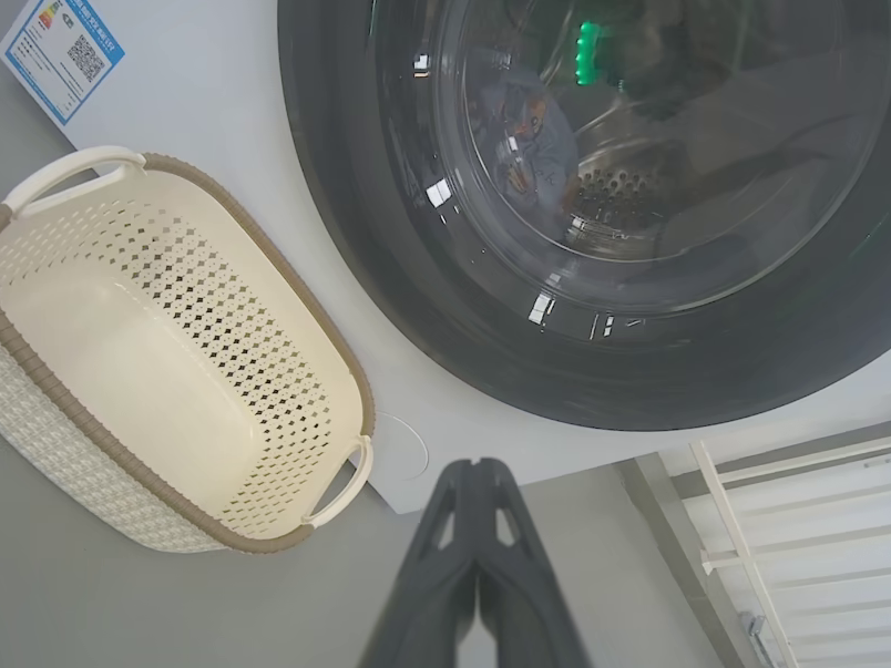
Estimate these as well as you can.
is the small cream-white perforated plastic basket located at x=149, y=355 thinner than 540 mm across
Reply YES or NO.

YES.

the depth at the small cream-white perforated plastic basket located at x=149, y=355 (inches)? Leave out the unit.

19.3

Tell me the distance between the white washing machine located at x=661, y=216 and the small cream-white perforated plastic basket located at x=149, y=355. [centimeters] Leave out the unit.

46.2

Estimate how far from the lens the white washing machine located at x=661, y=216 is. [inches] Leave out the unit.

17.0

